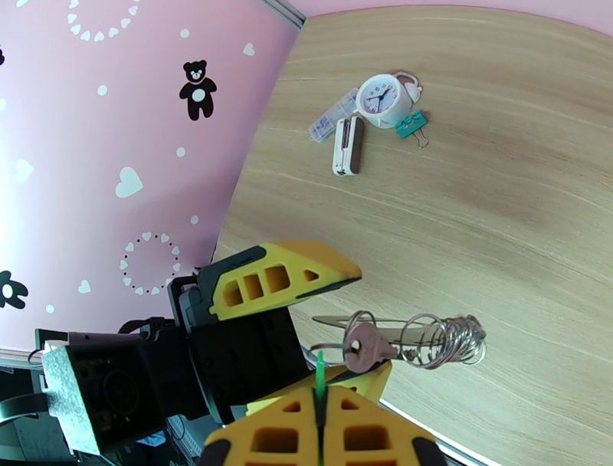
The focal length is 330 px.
[request] For this image, determine the depth of the spot at (551, 105).
[A] 34 centimeters
[B] 96 centimeters
[C] 57 centimeters
[D] 163 centimeters
[reply] A
[request] how far behind the spot at (262, 251), depth-wise, is the spot at (503, 37)?
[A] 45 centimeters
[B] 25 centimeters
[C] 80 centimeters
[D] 142 centimeters
[reply] B
[request] Work out how far the spot at (476, 288) is from the camera's viewpoint.
[A] 85 centimeters
[B] 39 centimeters
[reply] B
[request] Camera distance of the spot at (243, 349)?
[A] 28 centimeters
[B] 16 centimeters
[C] 10 centimeters
[reply] B
[request] Is it the spot at (522, 70) or the spot at (79, 127) that's closer to the camera?
[A] the spot at (79, 127)
[B] the spot at (522, 70)
[reply] B
[request] If you stretched a string from the spot at (551, 105) straight to the spot at (79, 127), how long would it be?
[A] 324 centimeters
[B] 208 centimeters
[C] 85 centimeters
[D] 133 centimeters
[reply] C
[request] Compute the norm of the vector from the spot at (503, 37) to the spot at (476, 288).
[A] 10 centimeters
[B] 42 centimeters
[C] 26 centimeters
[D] 16 centimeters
[reply] B
